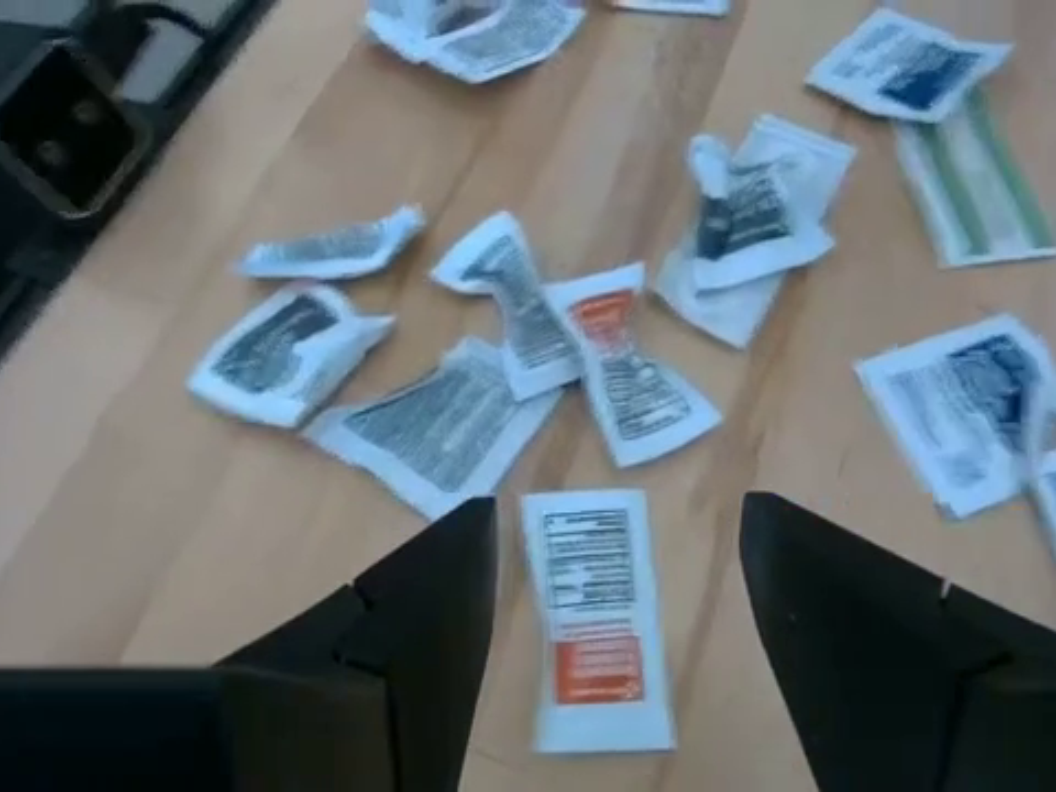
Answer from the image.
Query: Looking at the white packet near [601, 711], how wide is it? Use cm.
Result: Best guess: 2.8 cm.
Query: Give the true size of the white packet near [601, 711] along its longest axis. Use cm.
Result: Approximately 6.3 cm.
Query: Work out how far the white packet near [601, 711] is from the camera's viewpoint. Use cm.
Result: 17.0 cm from the camera.
